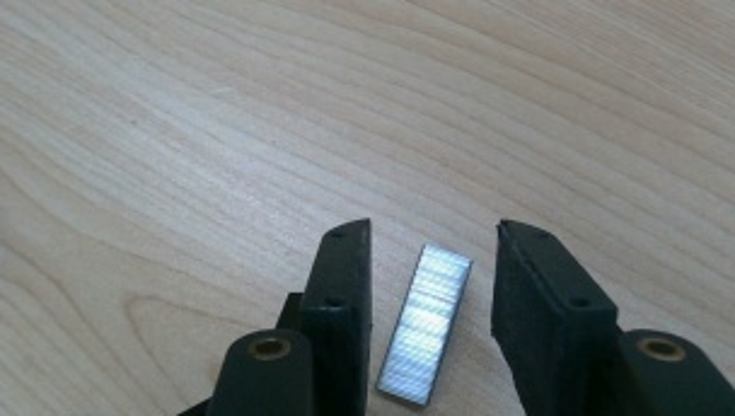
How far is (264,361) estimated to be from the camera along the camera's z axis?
0.217 feet

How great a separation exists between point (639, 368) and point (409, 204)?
0.082 m

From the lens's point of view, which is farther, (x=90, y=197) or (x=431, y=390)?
(x=90, y=197)

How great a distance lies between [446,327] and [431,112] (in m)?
0.062

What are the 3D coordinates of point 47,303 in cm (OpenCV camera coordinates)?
(-8.0, 2.4, 13.3)

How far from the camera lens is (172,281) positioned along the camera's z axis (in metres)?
0.133

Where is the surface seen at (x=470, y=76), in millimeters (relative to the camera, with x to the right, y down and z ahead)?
(30, -38, 152)

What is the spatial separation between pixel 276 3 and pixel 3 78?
0.082 meters

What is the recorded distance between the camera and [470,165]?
0.141m

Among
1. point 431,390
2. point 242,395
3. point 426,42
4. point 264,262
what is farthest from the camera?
point 426,42

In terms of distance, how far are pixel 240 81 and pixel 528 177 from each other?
0.086 metres

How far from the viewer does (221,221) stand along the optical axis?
0.139m

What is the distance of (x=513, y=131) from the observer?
14.4 cm

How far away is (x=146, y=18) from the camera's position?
0.539 feet

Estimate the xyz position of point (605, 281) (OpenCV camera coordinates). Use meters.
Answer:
(0.060, 0.018, 0.128)

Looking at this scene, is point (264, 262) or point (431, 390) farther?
point (264, 262)

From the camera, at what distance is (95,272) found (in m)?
0.135

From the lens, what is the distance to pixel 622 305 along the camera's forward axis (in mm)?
126

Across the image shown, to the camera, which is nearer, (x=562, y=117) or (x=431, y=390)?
(x=431, y=390)

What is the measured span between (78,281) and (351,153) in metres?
0.077

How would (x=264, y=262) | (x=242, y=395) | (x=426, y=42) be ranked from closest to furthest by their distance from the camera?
(x=242, y=395) → (x=264, y=262) → (x=426, y=42)

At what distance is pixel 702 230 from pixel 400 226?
0.078 metres

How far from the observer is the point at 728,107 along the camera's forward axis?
0.144 m
